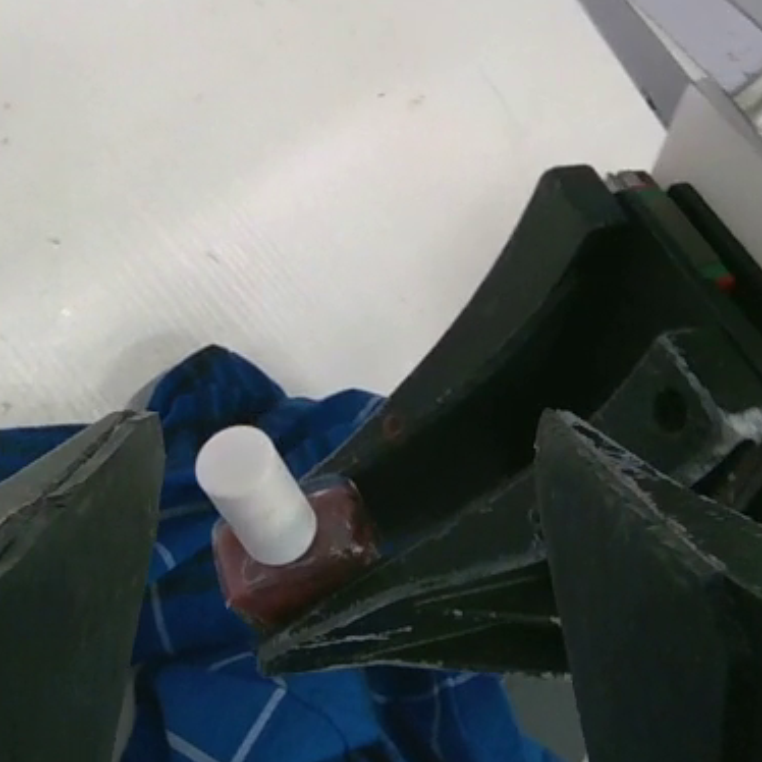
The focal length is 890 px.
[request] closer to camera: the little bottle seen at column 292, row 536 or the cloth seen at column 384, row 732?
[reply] little bottle
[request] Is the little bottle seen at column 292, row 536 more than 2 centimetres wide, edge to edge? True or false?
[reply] True.
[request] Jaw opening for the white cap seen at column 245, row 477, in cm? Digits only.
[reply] 1.5
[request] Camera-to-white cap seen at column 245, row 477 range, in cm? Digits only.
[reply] 16.3
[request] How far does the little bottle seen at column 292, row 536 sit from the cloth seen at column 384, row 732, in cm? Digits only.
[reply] 18.0
